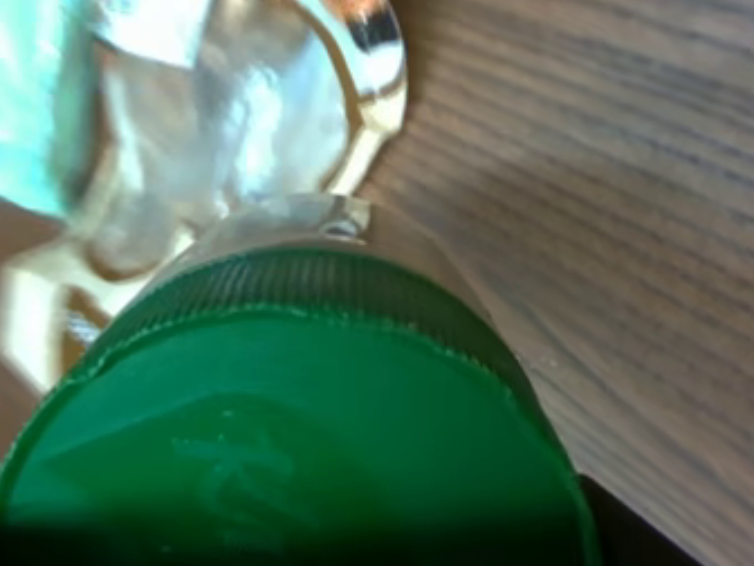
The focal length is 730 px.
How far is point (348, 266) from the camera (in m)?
0.09
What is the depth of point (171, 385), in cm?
7.1
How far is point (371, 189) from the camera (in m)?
0.26
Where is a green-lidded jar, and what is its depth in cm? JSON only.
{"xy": [286, 481], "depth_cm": 7.1}
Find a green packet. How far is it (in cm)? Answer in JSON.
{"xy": [21, 142], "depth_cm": 32.1}
